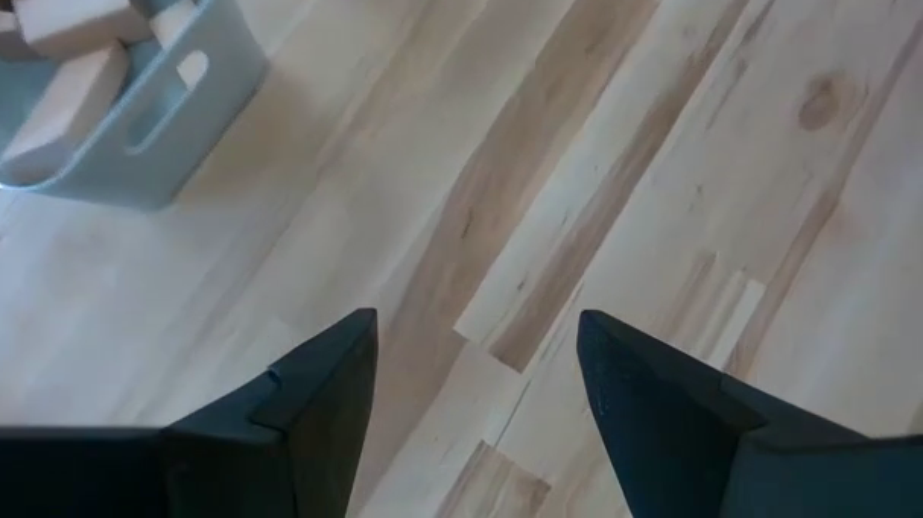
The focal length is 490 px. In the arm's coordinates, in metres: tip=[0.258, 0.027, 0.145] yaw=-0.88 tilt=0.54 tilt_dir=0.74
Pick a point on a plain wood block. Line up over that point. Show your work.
Plain wood block: pixel (70, 108)
Where the gripper would land: (470, 340)
Error right in the image ≈ -0.185 m
Error up in the image ≈ 0.105 m
Image right, in the arm's axes = (cos(yaw), sin(yaw)) = (cos(-0.88), sin(-0.88)) = (0.637, -0.771)
Image up, in the arm's axes = (-sin(yaw), cos(yaw)) = (0.771, 0.637)
Move = error right × image right + error up × image up = -0.185 × (0.637, -0.771) + 0.105 × (0.771, 0.637) = (-0.037, 0.210) m
Target = tip + move = (0.258, 0.027) + (-0.037, 0.210) = (0.221, 0.237) m
Distance to move = √((-0.037)² + 0.210²) = 0.213 m
Lined up before the move (within 0.02 m)? 0.213 ≥ 0.02, so no
